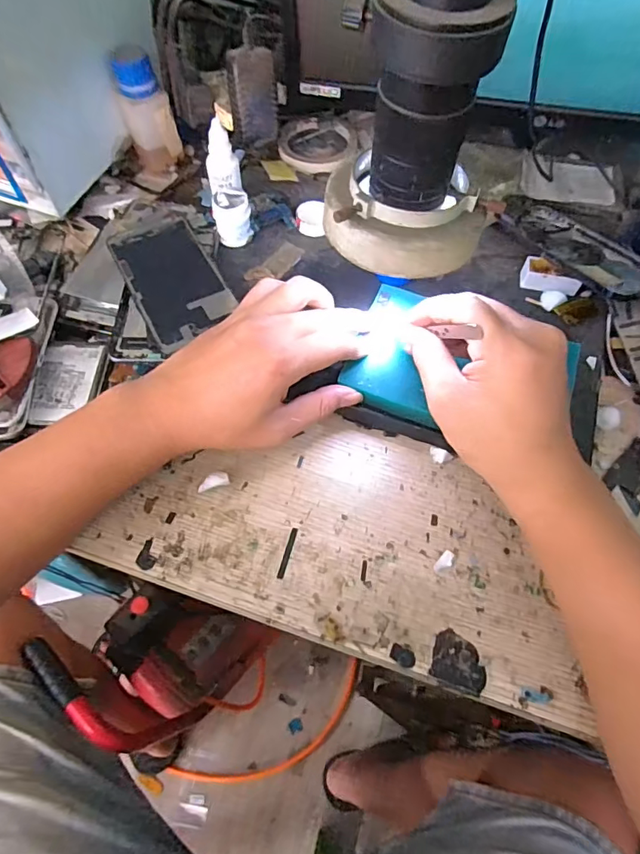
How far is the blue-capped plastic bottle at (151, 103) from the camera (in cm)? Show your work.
Edges: (121, 46), (164, 175)
Real size ≈ 14.1 cm
Size in the image = √((164 - 121)² + (175 - 46)²) = 136 px
Focal length ≈ 480 px
Distance from the camera = focal length · real size / size in the image = 480 · 14.1 / 136 = 49.8 cm
